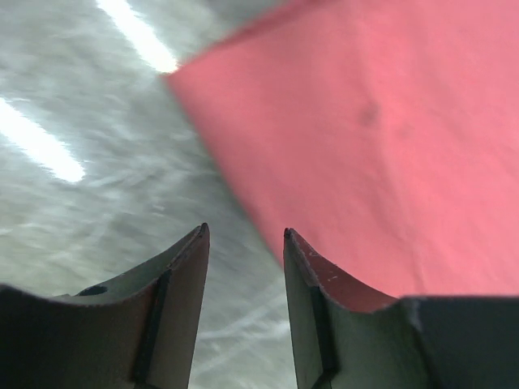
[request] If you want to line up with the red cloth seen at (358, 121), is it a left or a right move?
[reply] right
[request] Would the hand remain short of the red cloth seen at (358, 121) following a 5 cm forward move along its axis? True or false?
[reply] true
